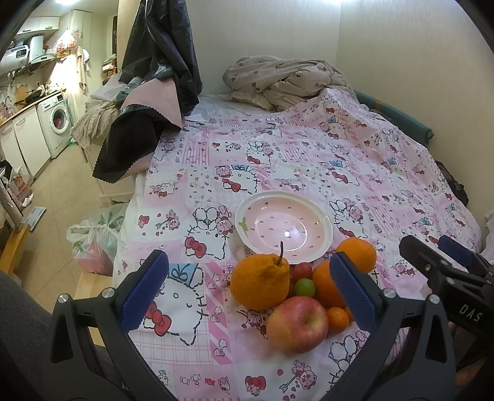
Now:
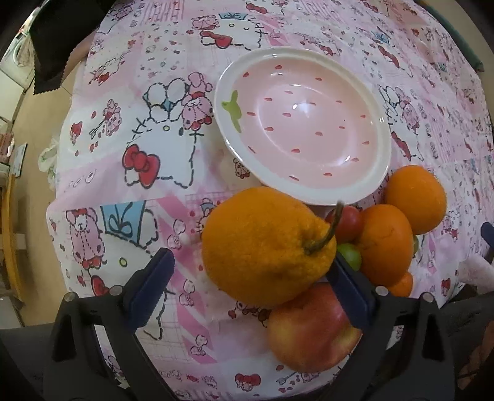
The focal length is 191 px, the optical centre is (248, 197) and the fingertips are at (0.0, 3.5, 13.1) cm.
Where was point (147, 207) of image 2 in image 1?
[199, 266]
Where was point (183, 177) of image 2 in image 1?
[219, 255]
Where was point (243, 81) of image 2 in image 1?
[248, 212]
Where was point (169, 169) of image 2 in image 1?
[212, 251]
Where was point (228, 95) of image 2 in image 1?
[241, 219]
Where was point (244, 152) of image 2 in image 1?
[250, 244]
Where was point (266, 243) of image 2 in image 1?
[259, 262]
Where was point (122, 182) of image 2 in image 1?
[184, 254]
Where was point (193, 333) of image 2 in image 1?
[218, 338]
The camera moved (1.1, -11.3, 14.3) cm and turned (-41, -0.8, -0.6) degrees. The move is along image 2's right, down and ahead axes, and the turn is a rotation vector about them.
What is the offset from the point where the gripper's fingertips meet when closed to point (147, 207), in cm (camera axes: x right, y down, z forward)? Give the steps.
Match in image 1: (199, 266)
Lens distortion: too large to triangulate
Depth by eye ≈ 14.8 cm
Right of the camera ≈ -8.7 cm
Down from the camera ≈ 0.8 cm
From the fingertips = (right, down, depth) - fingertips = (-8.7, 0.8, 14.8) - (0.0, 3.5, 13.1) = (-8.7, -2.7, 1.7) cm
Between the fingers? no
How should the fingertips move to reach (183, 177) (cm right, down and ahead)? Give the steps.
Match in image 1: (219, 255)
Lens distortion: too large to triangulate
Depth by eye ≈ 15.6 cm
Right of the camera ≈ -5.6 cm
Down from the camera ≈ -1.7 cm
From the fingertips = (right, down, depth) - fingertips = (-5.6, -1.7, 15.6) - (0.0, 3.5, 13.1) = (-5.6, -5.2, 2.5) cm
Between the fingers? no
